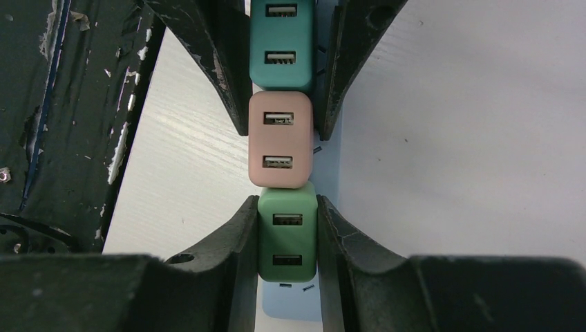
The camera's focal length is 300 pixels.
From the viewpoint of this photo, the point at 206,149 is 204 millimeters away.
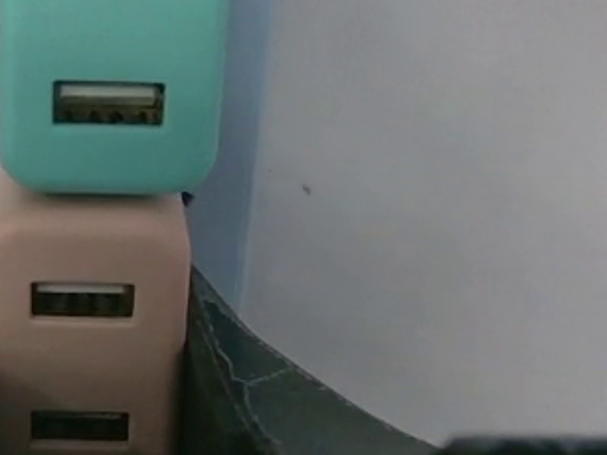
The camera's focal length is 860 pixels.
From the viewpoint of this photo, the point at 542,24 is 182 millimeters away.
